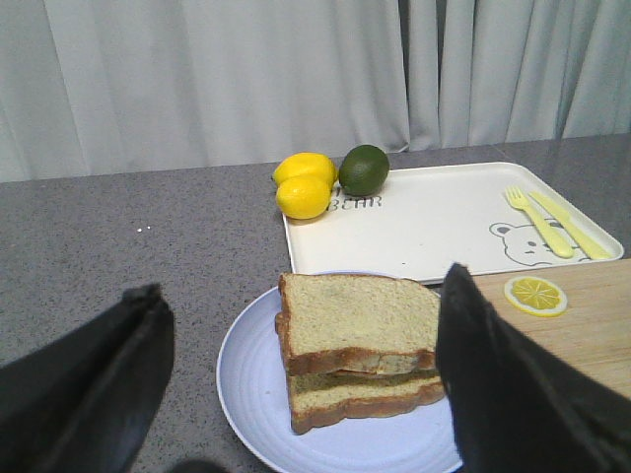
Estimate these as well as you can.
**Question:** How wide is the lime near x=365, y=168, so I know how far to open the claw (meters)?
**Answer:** 0.063 meters.

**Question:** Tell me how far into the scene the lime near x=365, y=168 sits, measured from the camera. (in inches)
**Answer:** 25.8 inches.

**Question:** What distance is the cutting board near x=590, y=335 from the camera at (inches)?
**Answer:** 17.0 inches.

